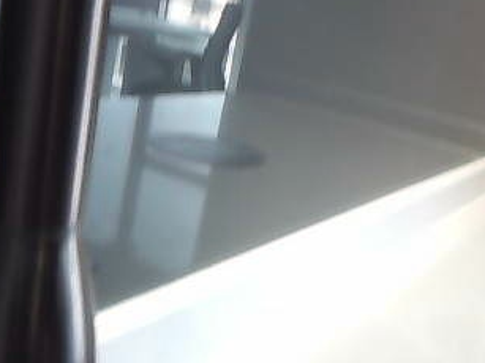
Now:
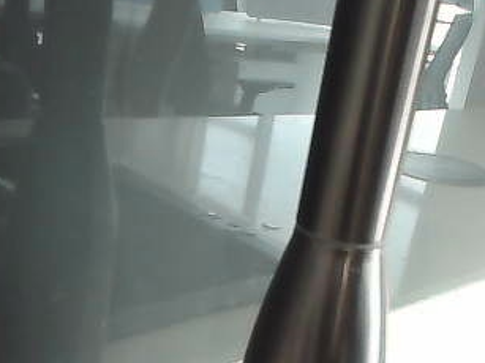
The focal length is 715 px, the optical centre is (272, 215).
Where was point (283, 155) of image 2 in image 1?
hidden
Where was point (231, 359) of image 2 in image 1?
out of view
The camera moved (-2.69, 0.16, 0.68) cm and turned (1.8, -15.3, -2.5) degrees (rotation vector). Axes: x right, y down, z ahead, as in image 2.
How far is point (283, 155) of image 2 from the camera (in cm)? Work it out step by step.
Same point in image 1: hidden, so can't triangulate
Depth ≈ 28.0 cm
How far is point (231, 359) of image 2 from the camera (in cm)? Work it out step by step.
Same point in image 1: out of view, so can't triangulate
Depth ≈ 29.5 cm
